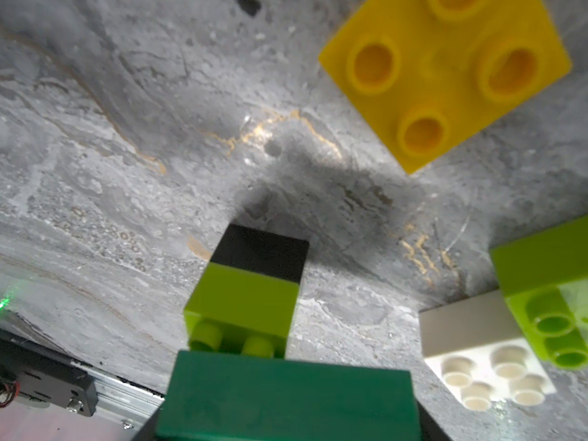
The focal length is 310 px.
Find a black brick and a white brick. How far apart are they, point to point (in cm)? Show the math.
Black brick: at (260, 251), depth: about 10.7 cm
White brick: at (482, 349), depth: about 10.2 cm
Offset across the image: about 7.9 cm
Depth offset = 10.7 - 10.2 = 0.5 cm
Straight-line distance = sqrt(offset across the image^2 + depth offset^2) = sqrt(7.9^2 + 0.5^2) = 7.9 cm
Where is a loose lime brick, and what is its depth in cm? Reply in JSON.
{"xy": [580, 281], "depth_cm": 7.8}
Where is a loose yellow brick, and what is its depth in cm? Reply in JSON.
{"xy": [446, 57], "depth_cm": 5.6}
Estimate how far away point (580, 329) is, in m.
0.088
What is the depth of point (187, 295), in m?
0.148
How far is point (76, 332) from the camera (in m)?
0.202
